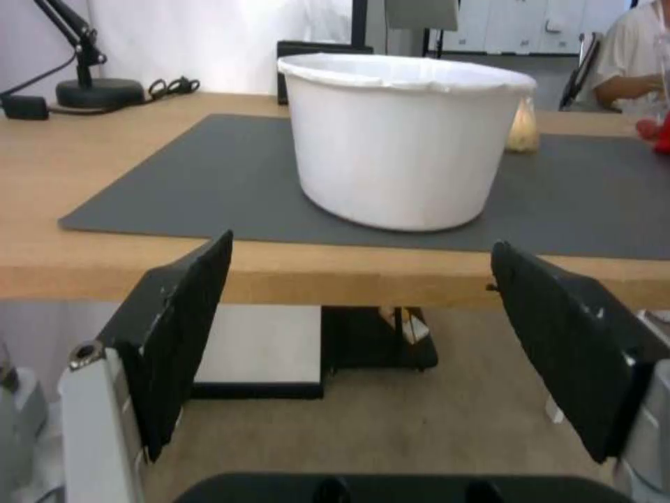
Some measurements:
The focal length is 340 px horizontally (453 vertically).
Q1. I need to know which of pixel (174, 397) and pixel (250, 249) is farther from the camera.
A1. Farther: pixel (250, 249)

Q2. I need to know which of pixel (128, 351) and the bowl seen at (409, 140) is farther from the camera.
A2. Farther: the bowl seen at (409, 140)

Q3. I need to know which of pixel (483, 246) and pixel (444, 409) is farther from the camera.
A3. Farther: pixel (444, 409)

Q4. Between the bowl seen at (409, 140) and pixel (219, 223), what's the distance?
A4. They're about 17.0 centimeters apart.

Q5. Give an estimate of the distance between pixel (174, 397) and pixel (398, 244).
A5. Straight line: 22.2 centimeters.

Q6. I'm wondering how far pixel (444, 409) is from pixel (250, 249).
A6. About 110.1 centimeters, straight-line.

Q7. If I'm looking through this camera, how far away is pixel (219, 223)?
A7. About 30.1 centimeters from the camera.

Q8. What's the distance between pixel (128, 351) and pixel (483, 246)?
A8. Approximately 27.7 centimeters.

